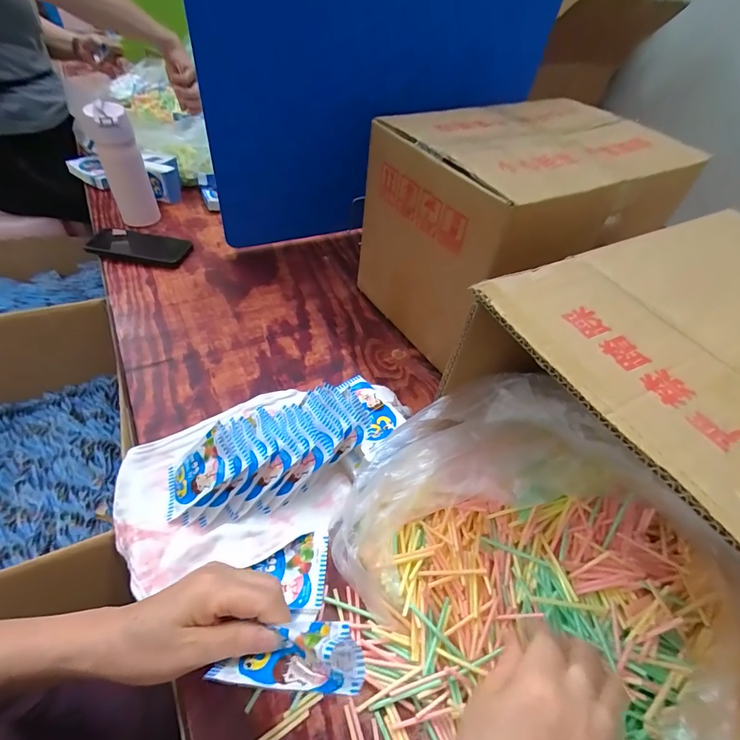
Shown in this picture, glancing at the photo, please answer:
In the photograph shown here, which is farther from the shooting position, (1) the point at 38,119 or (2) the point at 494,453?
(1) the point at 38,119

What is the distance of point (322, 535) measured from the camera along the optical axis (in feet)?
1.330

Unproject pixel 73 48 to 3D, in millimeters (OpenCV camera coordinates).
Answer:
(-674, -732, 909)

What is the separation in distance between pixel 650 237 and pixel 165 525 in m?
0.563

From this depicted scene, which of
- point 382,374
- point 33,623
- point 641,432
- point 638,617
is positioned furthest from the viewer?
point 382,374

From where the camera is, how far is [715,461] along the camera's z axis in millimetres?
222

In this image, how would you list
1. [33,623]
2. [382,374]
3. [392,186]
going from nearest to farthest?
[33,623]
[392,186]
[382,374]

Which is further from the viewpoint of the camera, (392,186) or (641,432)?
(392,186)

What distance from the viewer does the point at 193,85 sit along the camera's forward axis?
831 mm

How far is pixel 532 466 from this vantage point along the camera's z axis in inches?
15.06

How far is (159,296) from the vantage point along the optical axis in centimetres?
64.2

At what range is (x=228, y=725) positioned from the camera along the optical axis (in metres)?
0.315

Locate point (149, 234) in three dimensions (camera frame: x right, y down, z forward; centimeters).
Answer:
(-40.6, -24.9, 73.4)

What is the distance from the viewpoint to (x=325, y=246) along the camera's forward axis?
0.789m

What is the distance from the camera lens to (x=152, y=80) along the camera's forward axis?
104.0cm

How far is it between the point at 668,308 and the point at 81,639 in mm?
489

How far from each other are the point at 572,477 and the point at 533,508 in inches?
1.96

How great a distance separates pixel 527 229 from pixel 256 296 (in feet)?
1.414

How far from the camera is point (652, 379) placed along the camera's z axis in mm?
262

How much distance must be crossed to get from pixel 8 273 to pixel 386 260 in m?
0.972

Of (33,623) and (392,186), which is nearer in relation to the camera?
(33,623)

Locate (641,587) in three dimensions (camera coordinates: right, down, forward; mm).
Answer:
(238, 190, 350)

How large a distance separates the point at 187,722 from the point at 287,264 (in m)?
0.624
